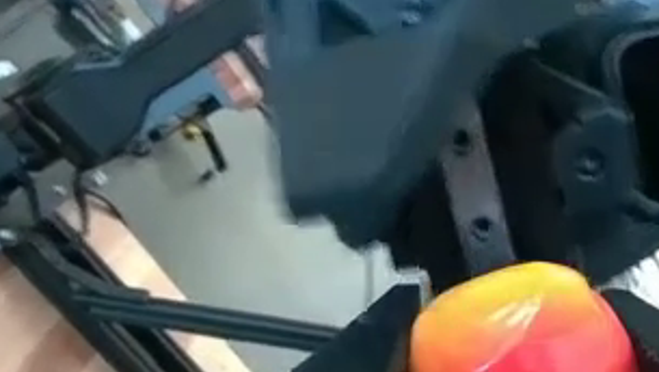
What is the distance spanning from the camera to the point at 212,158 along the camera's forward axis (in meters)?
3.402

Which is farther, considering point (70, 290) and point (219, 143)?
point (219, 143)

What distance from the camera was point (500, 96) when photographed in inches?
6.16

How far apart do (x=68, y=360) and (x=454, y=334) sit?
0.596 metres

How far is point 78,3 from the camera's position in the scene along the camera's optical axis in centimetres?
248.4

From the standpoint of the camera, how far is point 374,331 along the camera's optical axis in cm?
8.6

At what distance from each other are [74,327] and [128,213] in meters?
1.942

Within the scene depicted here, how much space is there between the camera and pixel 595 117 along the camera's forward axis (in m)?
0.145

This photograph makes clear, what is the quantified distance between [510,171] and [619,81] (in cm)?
3.2

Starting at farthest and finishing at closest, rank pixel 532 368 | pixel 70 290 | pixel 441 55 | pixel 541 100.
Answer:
pixel 70 290 → pixel 541 100 → pixel 441 55 → pixel 532 368

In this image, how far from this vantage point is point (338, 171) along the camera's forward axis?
97 millimetres

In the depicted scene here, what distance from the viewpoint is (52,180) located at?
65.8 cm

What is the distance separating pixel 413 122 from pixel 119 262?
2.242ft

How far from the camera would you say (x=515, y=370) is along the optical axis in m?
0.078

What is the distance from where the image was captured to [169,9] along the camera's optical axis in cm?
158.7

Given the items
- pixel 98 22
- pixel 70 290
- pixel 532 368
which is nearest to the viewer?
pixel 532 368

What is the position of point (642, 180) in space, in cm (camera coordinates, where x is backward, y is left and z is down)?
(-15.9, -7.5, -0.1)

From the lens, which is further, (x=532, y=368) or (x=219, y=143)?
(x=219, y=143)

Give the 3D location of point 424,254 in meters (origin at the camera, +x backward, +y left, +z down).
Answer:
(-0.168, -0.023, 0.016)

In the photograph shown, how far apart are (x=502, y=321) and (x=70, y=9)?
2631 millimetres

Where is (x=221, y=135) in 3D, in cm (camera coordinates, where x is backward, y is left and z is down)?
(-367.0, 52.7, -25.4)

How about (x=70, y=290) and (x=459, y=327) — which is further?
(x=70, y=290)
